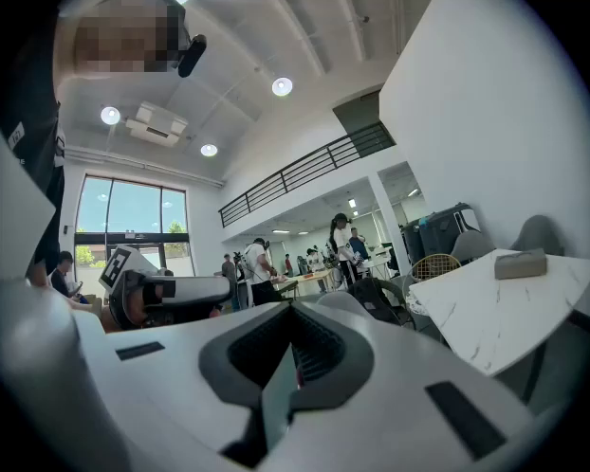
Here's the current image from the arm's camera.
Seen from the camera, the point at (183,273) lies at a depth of 380.9 centimetres.
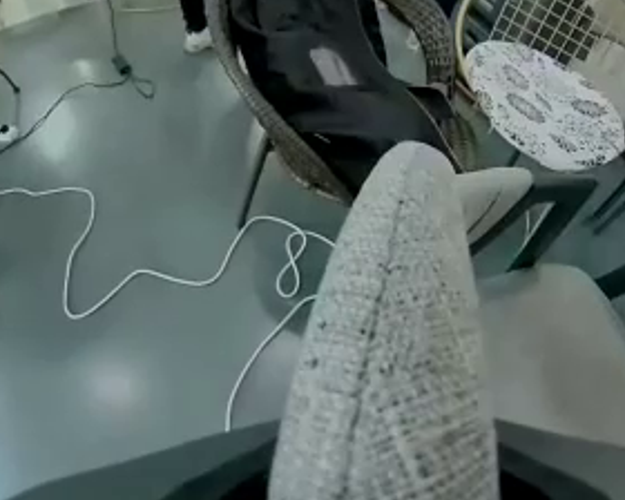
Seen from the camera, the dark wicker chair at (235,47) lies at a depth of 43.5 centimetres.
